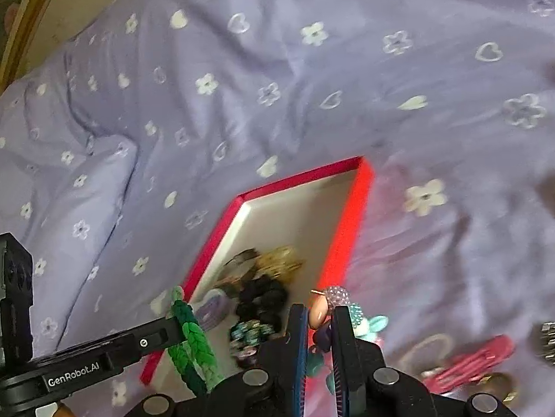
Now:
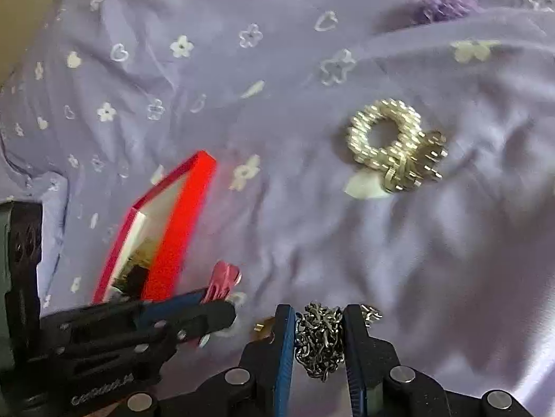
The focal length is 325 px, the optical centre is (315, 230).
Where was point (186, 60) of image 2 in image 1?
[317, 49]
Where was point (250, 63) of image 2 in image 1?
[399, 73]
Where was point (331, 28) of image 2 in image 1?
[495, 61]
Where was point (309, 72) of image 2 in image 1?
[489, 105]
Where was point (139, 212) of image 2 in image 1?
[245, 205]
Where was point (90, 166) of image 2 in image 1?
[172, 139]
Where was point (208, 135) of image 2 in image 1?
[353, 139]
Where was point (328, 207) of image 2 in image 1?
[544, 262]
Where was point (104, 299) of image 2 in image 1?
[192, 298]
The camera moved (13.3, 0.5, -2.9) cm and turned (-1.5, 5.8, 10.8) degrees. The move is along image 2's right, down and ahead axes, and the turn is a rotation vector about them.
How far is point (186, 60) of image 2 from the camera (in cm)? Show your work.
Match in image 1: (317, 49)
Lens distortion: too large to triangulate
Estimated depth ≈ 50.5 cm
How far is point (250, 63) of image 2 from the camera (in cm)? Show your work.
Match in image 1: (399, 73)
Lens distortion: too large to triangulate
Estimated depth ≈ 44.8 cm
